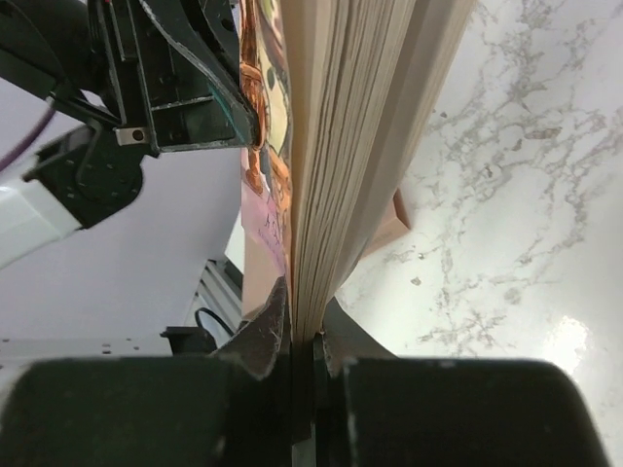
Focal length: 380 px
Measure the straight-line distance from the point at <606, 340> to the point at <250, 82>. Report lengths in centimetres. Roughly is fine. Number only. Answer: 27
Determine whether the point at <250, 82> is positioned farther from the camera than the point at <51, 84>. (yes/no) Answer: No
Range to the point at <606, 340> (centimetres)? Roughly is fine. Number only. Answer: 25
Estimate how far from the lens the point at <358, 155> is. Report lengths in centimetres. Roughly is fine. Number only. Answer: 8
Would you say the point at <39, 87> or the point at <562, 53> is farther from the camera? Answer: point at <562, 53>
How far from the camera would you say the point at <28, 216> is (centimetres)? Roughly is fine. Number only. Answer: 28
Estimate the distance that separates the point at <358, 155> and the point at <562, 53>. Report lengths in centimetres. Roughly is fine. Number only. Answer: 33
